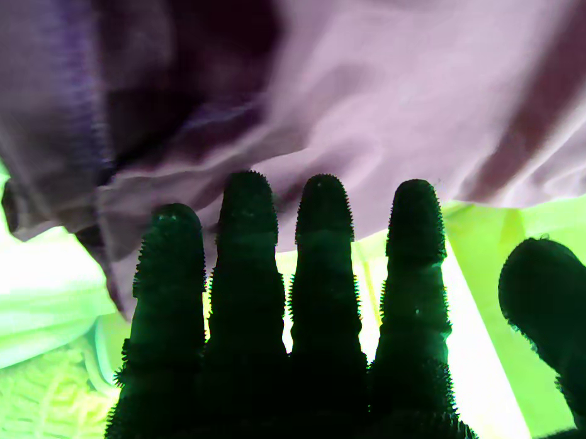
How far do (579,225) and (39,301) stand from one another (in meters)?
0.542

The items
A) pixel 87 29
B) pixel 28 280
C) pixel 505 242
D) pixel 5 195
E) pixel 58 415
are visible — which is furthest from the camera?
pixel 58 415

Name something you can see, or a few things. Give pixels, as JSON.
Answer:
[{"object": "fabric", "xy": [408, 99]}]

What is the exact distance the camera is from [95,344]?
52.9cm

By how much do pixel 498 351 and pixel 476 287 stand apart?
0.248 feet

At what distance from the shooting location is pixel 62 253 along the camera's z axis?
23.3 cm

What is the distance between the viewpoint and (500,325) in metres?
0.368

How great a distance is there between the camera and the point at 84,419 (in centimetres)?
47.8

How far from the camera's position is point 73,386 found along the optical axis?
0.498m

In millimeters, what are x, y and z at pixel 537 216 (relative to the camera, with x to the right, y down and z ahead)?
(250, -3, 328)

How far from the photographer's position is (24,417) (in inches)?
18.16

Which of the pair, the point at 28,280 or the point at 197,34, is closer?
the point at 197,34

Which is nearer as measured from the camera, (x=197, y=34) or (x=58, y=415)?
(x=197, y=34)

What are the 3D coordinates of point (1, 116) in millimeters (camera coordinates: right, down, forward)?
(-80, -29, 103)

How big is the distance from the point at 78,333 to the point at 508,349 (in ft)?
1.877

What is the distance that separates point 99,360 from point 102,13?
553 millimetres

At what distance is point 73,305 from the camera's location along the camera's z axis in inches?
15.44

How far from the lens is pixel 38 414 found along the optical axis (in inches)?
18.38
